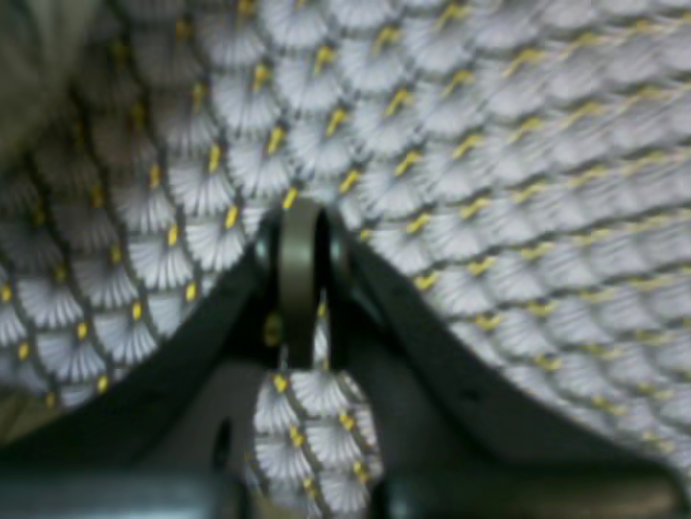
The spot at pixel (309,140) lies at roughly 176 mm from the camera.
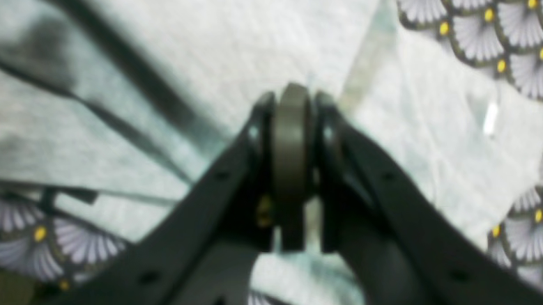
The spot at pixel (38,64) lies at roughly 180 mm from the camera.
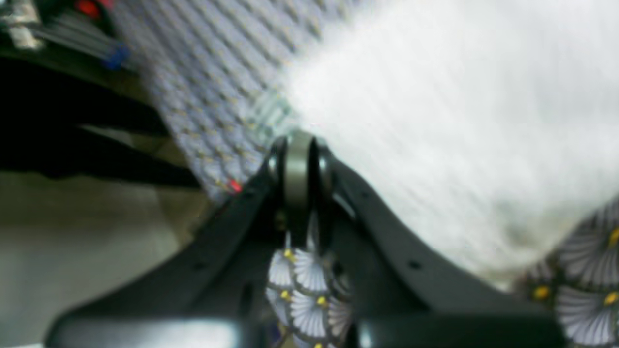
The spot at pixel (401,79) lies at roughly 168 mm from the camera.
